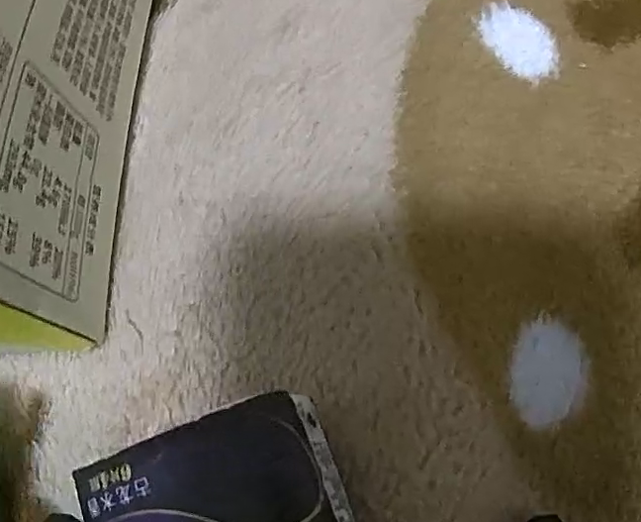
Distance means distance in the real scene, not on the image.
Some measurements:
how far away is the spot at x=541, y=407 from the spot at x=216, y=478
Somewhere around 62 mm.

how far away is the spot at x=42, y=156 from the spot at x=451, y=59
Somewhere around 94 mm.

how far away is the spot at x=519, y=302 from the spot at x=519, y=57
Somewhere around 61 mm.

Estimate how far from the lens the spot at x=519, y=302 is.
116 mm or so.

Along the viewing direction, how far away is the spot at x=216, y=478?
Somewhere near 95 mm.

The spot at x=369, y=454 — depth?
Looks like 111 mm.

Give the depth of the spot at x=541, y=407 relative to the camera.
Looks like 108 mm.

